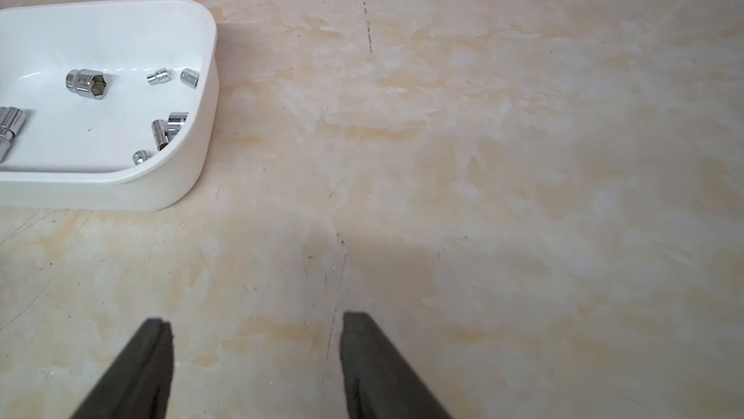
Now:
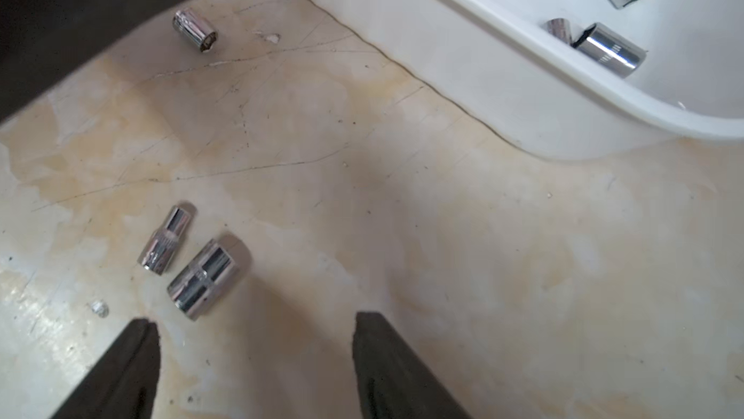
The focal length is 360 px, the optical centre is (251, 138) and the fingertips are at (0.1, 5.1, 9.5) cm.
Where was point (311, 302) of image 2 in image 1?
[38, 409]
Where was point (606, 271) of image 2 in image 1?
[225, 248]
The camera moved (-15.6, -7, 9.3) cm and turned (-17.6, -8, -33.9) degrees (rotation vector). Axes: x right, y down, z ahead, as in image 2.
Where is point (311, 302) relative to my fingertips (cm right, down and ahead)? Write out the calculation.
In image 1: (38, 409)
Lens distortion: small
Without the rotation = (38, 409) rotated by (17.6, 8, 33.9) degrees = (53, 142)
Disparity in x = 53 - 311 = -258 px
Pixels from centre = 53 - 251 = -198 px
Depth = (focal length × move right - pixels from centre × move ahead) / disparity = (360 × (-15.6) - (-198) × 9.3) / (-258) = (-5616 - (-1841.4)) / (-258) = -3774.6 / (-258) = 14.6 cm
Right of the camera ≈ 2.4 cm
Down from the camera ≈ 6.2 cm
Offset = (right, down, depth) - fingertips = (2.4, 6.2, 14.6) - (0.1, 5.1, 9.5) = (2.3, 1.1, 5.1) cm
Is that point where the fingertips would close? no
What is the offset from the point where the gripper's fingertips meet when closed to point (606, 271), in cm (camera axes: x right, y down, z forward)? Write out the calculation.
In image 1: (225, 248)
Lens distortion: small
Without the rotation = (225, 248) rotated by (17.6, 8, 33.9) degrees = (250, 123)
Disparity in x = 250 - 606 = -356 px
Pixels from centre = 250 - 251 = -1 px
Depth = (focal length × move right - pixels from centre × move ahead) / disparity = (360 × (-15.6) - (-1) × 9.3) / (-356) = (-5616 - (-9.3)) / (-356) = -5606.7 / (-356) = 15.7 cm
Right of the camera ≈ 15.5 cm
Down from the camera ≈ 5.5 cm
Offset = (right, down, depth) - fingertips = (15.5, 5.5, 15.7) - (0.1, 5.1, 9.5) = (15.4, 0.4, 6.2) cm
Is that point where the fingertips would close? no
